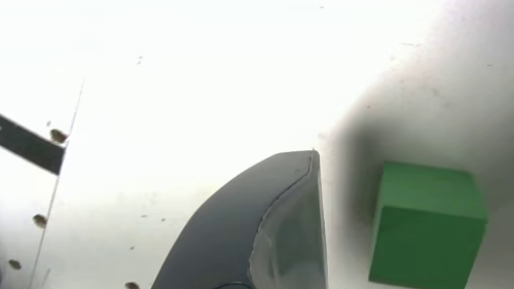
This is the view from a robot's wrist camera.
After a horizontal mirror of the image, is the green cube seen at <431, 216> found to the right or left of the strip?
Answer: Left
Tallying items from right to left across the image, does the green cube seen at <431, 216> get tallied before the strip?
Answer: Yes
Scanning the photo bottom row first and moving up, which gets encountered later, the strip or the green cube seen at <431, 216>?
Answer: The strip
